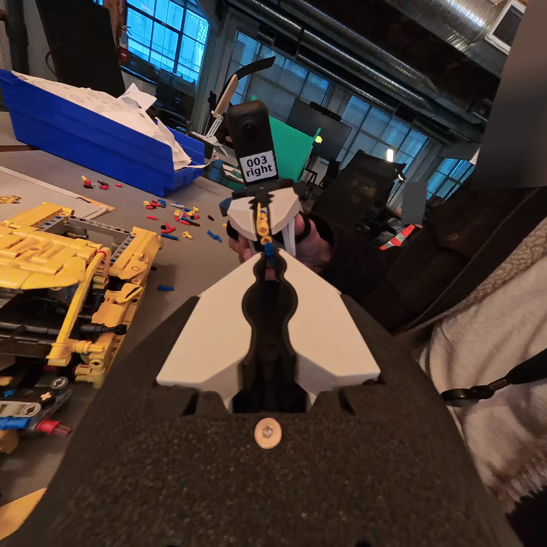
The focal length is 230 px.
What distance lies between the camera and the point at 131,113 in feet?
1.516

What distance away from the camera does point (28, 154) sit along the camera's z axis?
390 mm

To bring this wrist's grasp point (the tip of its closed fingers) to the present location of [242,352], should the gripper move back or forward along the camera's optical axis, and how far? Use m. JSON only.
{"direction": "back", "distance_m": 0.081}

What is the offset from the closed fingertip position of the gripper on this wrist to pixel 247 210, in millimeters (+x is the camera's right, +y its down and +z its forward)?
(-21, -34, 26)

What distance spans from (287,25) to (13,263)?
6.734 meters

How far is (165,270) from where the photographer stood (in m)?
0.291

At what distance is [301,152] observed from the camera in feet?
4.201

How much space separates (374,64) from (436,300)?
6470 millimetres

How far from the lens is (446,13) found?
8.154 feet

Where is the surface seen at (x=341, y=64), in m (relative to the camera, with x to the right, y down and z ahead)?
(1.445, -4.468, 4.900)

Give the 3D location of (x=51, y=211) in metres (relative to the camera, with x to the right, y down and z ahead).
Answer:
(-0.214, -0.060, 0.221)

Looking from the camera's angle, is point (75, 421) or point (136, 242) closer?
point (75, 421)

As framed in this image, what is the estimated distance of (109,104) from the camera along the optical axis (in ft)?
1.573

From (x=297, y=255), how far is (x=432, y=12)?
13.117 feet

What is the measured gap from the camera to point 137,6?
474.8cm

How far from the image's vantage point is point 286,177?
134.1 cm

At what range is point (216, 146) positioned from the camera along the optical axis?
132.9 centimetres

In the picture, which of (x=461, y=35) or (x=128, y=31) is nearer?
(x=461, y=35)

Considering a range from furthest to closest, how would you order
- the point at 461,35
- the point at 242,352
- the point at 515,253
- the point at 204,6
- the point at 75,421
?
the point at 204,6, the point at 461,35, the point at 515,253, the point at 75,421, the point at 242,352

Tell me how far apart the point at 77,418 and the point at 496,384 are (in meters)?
0.296

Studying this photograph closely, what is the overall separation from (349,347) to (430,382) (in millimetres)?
23

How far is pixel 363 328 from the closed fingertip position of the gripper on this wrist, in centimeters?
8.6

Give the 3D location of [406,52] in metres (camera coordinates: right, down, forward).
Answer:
(2.410, -3.992, 4.152)

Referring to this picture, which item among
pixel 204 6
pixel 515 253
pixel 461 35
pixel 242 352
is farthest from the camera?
pixel 204 6

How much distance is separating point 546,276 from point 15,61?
0.950m

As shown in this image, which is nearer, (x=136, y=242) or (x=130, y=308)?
(x=130, y=308)

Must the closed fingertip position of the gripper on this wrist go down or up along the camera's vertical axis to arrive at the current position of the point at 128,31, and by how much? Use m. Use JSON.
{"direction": "up", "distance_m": 5.029}
